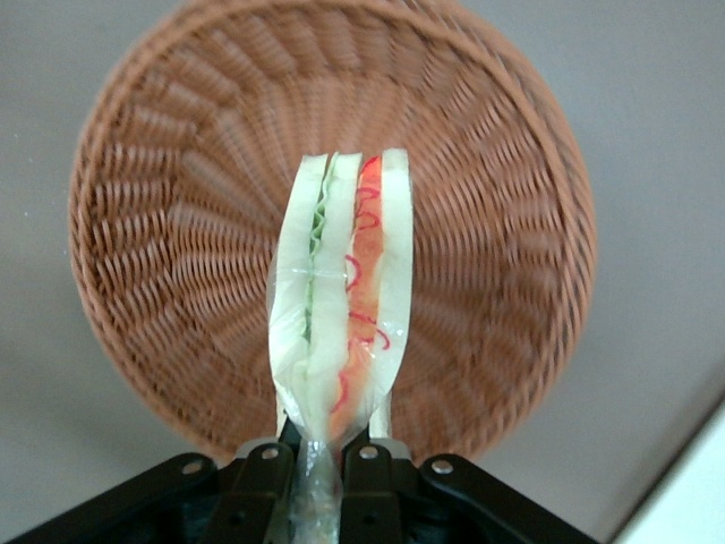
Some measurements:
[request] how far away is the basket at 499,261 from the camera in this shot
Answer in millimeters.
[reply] 274 millimeters
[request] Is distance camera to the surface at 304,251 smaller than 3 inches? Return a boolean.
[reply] false
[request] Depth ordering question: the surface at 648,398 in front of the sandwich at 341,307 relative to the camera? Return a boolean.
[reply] false
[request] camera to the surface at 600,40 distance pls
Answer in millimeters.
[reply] 247 millimeters
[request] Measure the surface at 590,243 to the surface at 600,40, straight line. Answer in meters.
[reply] 0.121 meters
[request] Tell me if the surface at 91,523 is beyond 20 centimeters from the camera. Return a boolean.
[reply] false
